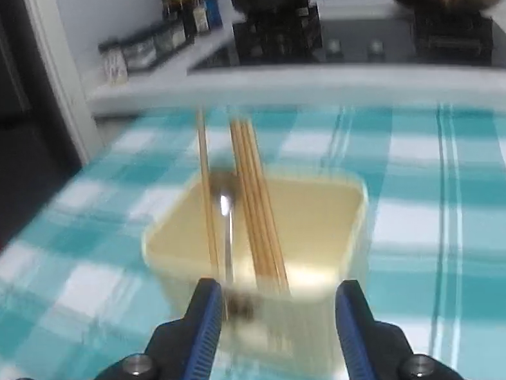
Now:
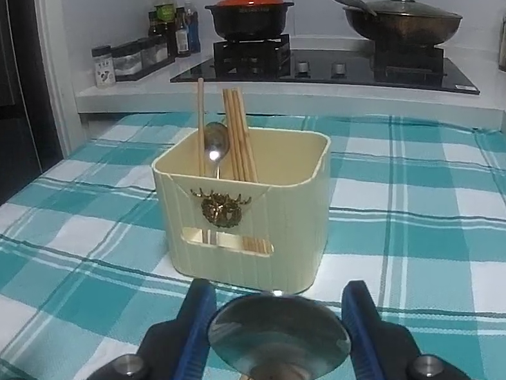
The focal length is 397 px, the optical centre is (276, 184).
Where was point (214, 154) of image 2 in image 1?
[224, 206]
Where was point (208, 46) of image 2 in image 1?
[229, 24]
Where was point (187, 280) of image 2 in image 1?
hidden
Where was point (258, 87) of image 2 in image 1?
[285, 74]
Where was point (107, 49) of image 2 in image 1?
[115, 43]
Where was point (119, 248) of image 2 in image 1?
[128, 313]
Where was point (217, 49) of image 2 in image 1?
[237, 31]
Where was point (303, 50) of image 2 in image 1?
[335, 21]
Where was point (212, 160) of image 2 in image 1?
[222, 215]
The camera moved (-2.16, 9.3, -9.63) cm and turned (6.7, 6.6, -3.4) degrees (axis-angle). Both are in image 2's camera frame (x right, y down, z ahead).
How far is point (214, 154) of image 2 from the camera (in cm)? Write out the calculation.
Same point in image 1: (224, 206)
Lens distortion: small
Without the rotation = (224, 206) rotated by (-6.7, -6.6, 3.4) degrees = (173, 249)
Shift in y = 249 − 154 = 95 px
Pixels from centre = 249 − 184 = 65 px
Depth = (focal length × move down − pixels from centre × move ahead) / shift = (397 × 9.3 − 65 × (-9.63)) / 95 = (3692.1 − (-625.95)) / 95 = 4318.05 / 95 = 45.5 cm
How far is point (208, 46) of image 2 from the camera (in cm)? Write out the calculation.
Same point in image 1: (229, 24)
Lens distortion: too large to triangulate
Depth ≈ 138.5 cm
